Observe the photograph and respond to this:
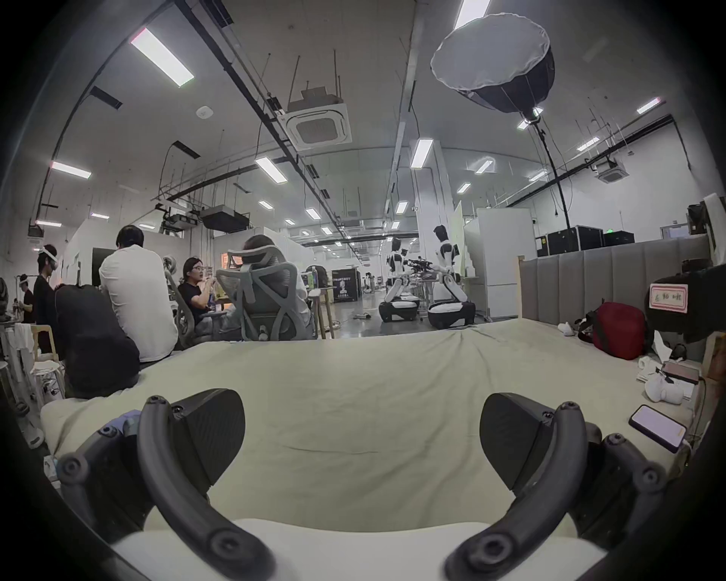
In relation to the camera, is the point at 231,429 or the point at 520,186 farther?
the point at 520,186

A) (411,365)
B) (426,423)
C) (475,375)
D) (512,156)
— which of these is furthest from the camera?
(512,156)

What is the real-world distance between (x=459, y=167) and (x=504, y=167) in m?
1.89

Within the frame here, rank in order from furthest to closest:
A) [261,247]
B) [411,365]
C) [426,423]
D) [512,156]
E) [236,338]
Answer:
[512,156] → [236,338] → [261,247] → [411,365] → [426,423]

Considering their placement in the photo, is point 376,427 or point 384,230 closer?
point 376,427

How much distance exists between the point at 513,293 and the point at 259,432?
3533mm

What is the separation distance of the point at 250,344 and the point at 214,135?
592.6 cm

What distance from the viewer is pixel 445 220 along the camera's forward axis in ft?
18.71

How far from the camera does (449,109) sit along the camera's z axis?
12.231 feet

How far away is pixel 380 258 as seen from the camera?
7.44m

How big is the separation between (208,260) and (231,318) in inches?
255.41

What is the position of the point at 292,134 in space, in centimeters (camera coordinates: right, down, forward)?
(-113.6, -250.4, 273.9)

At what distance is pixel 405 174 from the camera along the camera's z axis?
624.1 centimetres

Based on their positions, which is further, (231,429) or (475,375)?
(475,375)

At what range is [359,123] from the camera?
428.1 cm

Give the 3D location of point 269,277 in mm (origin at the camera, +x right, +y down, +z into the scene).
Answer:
(-511, -73, 1104)

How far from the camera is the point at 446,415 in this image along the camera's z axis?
371 millimetres

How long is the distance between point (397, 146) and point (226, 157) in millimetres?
4753

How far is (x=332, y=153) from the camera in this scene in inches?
221.90

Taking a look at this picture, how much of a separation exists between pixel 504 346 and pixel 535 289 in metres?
0.51

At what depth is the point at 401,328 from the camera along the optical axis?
3349 millimetres

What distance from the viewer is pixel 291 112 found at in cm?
225.6

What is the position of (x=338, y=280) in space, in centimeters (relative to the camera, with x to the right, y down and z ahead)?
(-86.7, -37.6, 746.1)
